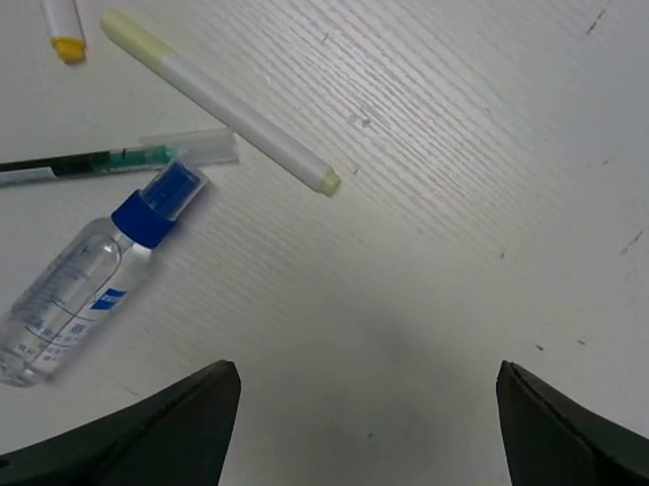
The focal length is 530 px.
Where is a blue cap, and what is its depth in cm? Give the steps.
Pixel: (145, 217)
Opposite edges: (128, 236), (193, 171)
Apparent size = sqrt((193 - 128)**2 + (236 - 171)**2) = 92 px
True size ~ 4.0 cm
Distance = focal length * true size / apparent size = 530 * 4.0 / 92 = 23.0 cm
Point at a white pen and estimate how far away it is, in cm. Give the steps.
Pixel: (128, 34)
Opposite edges: (103, 15), (336, 188)
Apparent size = sqrt((336 - 103)**2 + (188 - 15)**2) = 290 px
True size ~ 12.6 cm
Distance = focal length * true size / apparent size = 530 * 12.6 / 290 = 23.0 cm
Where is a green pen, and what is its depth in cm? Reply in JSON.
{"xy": [208, 146], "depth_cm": 24.3}
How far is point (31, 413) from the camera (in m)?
0.267
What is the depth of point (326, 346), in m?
0.264
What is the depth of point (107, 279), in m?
0.231
